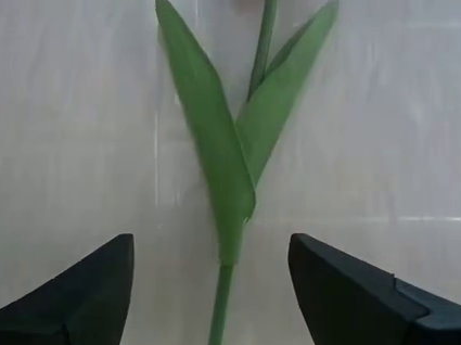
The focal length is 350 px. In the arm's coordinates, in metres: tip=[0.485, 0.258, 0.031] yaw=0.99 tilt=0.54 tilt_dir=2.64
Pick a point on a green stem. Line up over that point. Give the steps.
Green stem: at (226, 269)
Spot straight below the gripper: (218, 252)
Offset right in the picture ≈ 0.003 m
Offset up in the picture ≈ -0.006 m
Picture right, in the arm's axes = (cos(yaw), sin(yaw)) = (cos(0.99), sin(0.99)) = (0.549, 0.836)
Picture up, in the arm's axes = (-sin(yaw), cos(yaw)) = (-0.836, 0.549)
Move = offset right × picture right + offset up × picture up = 0.003 × (0.549, 0.836) + (-0.006) × (-0.836, 0.549) = (0.007, -0.001) m
Target = tip + move = (0.485, 0.258) + (0.007, -0.001) = (0.492, 0.257) m
Length of the move = √(0.007² + (-0.001)²) = 0.007 m
Lined up before moving (within 0.02 m)? 0.007 < 0.02, so yes
